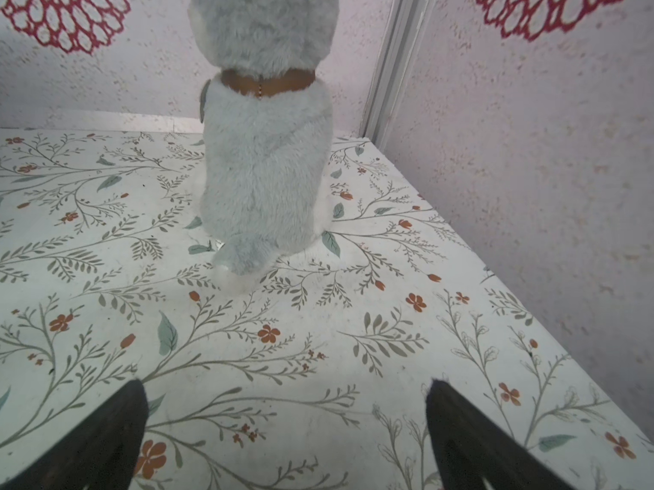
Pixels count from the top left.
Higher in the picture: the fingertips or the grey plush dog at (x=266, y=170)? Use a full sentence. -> In the picture, the grey plush dog at (x=266, y=170) appears higher than the fingertips.
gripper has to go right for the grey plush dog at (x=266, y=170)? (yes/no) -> no
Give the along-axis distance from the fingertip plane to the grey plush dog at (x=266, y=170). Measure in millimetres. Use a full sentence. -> To be level with the grey plush dog at (x=266, y=170), the gripper must still advance 146 millimetres.
